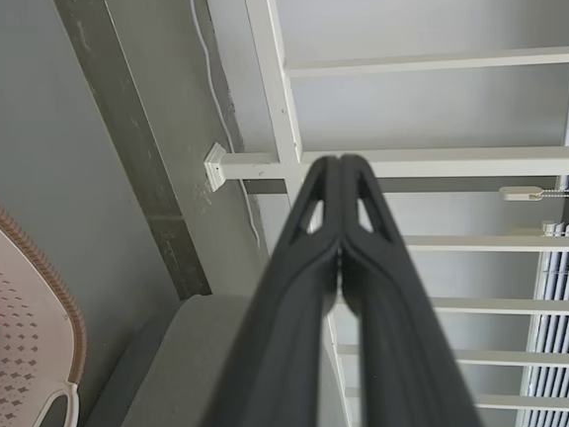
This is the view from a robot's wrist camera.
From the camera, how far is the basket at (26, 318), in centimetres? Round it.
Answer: 52 centimetres.
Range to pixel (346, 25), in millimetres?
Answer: Its depth is about 965 millimetres.
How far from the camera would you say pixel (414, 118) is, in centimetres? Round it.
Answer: Close to 106 centimetres.
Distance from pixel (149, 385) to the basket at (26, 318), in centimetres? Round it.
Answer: Looks like 23 centimetres.
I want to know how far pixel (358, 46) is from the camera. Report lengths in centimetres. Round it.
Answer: Depth: 99 centimetres.
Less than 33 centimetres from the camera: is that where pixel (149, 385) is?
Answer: No.
